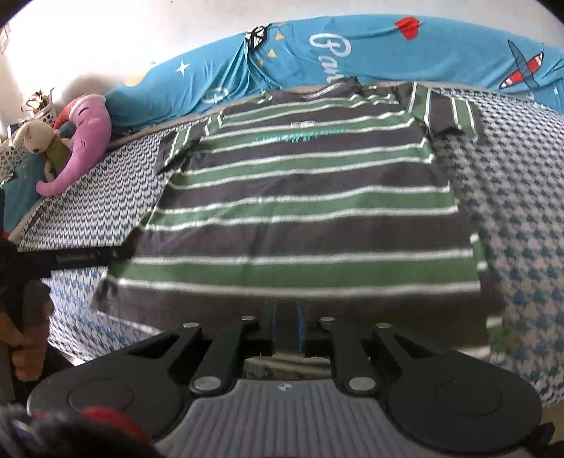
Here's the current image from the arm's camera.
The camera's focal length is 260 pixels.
Input: Estimate the camera's range to the spot at (192,199). Use centimeters.
Output: 33.5cm
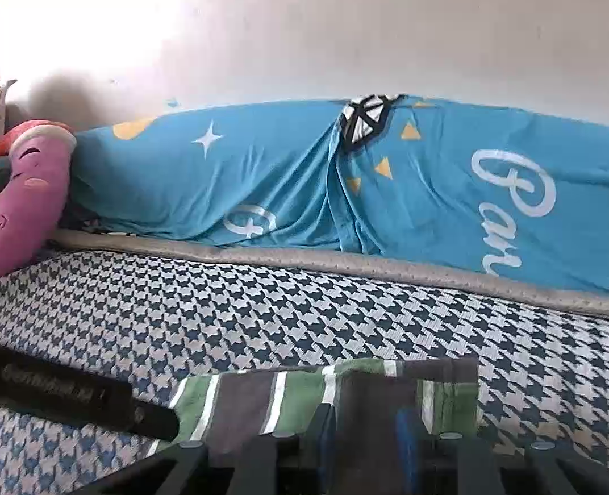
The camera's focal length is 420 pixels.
Input: Estimate the camera's range to the spot at (415,69). Use centimeters.
Output: 46.8cm
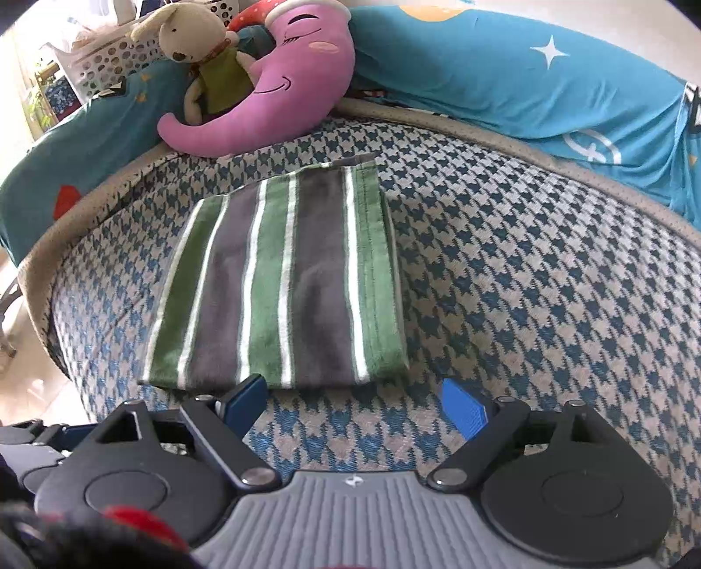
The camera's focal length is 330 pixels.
Input: Estimate the camera's range to the spot at (633,256). Use centimeters.
Output: 21.8cm
